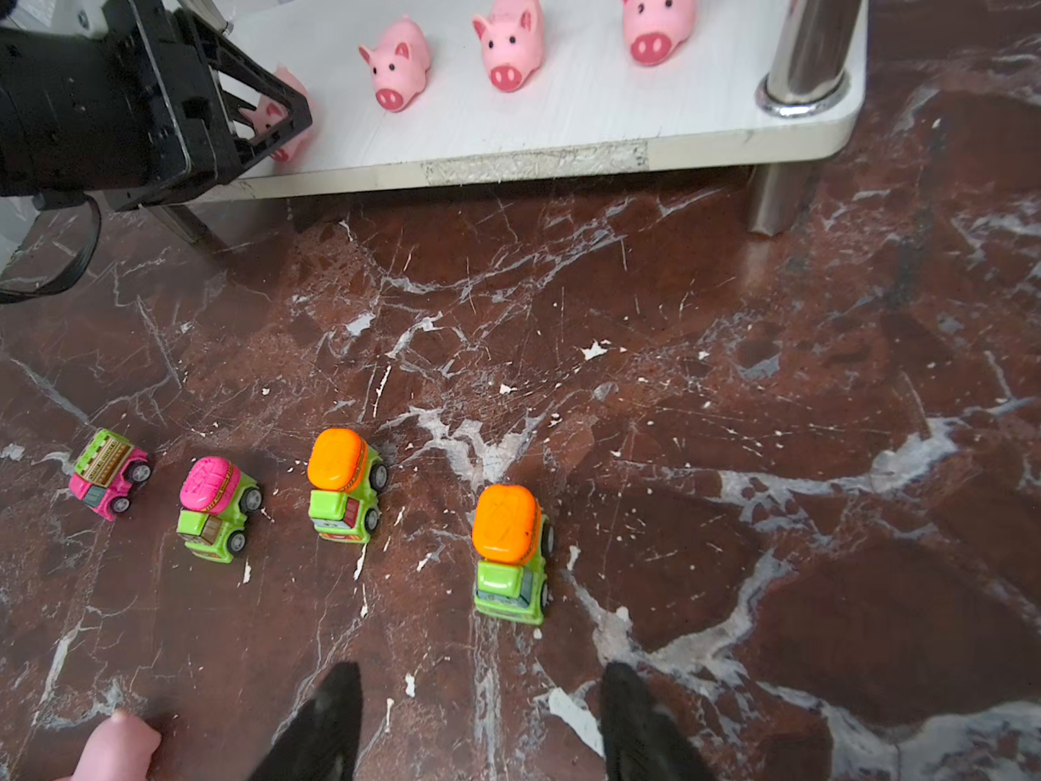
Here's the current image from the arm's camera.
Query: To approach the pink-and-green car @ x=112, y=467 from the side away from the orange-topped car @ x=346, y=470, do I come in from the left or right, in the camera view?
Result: left
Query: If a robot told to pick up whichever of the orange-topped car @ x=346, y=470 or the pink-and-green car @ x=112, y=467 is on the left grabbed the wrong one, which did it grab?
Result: the orange-topped car
